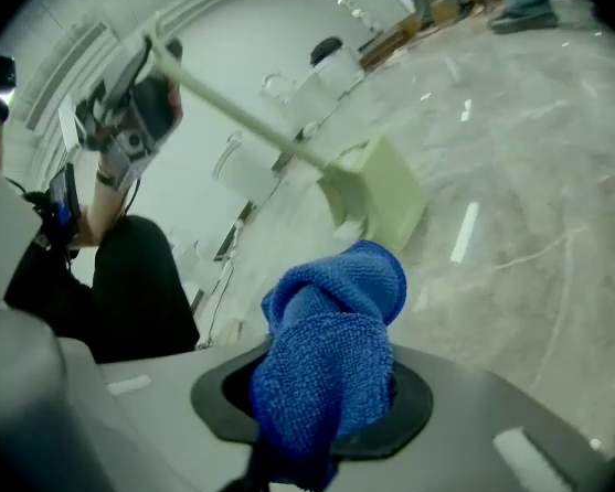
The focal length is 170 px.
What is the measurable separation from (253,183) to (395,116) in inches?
44.08

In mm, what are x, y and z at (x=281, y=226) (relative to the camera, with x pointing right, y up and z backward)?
(-100, 73, -620)

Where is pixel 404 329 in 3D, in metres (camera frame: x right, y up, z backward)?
(0.093, -0.081, -0.136)

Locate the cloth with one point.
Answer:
(331, 351)

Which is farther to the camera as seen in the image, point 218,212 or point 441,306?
point 218,212

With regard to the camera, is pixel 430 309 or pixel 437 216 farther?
pixel 437 216

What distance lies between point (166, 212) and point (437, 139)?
227.4 cm

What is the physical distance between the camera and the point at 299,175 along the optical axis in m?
0.835

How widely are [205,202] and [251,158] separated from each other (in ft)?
3.083

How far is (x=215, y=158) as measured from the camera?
66.13 inches

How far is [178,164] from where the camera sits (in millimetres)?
1524

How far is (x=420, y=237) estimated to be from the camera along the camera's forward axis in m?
0.169

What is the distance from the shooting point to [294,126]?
1948 millimetres

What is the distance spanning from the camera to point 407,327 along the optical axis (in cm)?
13.5

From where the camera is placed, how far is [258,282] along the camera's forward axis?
0.509m

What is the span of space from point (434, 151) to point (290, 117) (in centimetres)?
185.6

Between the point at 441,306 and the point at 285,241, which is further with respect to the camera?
the point at 285,241

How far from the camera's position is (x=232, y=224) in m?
1.889
